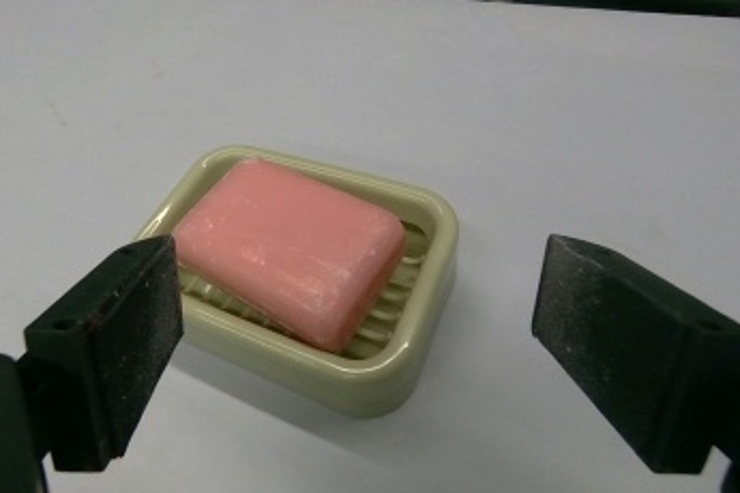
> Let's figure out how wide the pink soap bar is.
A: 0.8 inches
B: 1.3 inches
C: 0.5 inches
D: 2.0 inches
D
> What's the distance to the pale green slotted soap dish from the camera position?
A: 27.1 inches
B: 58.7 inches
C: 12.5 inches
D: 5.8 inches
D
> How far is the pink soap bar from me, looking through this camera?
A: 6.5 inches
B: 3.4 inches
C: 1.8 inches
A
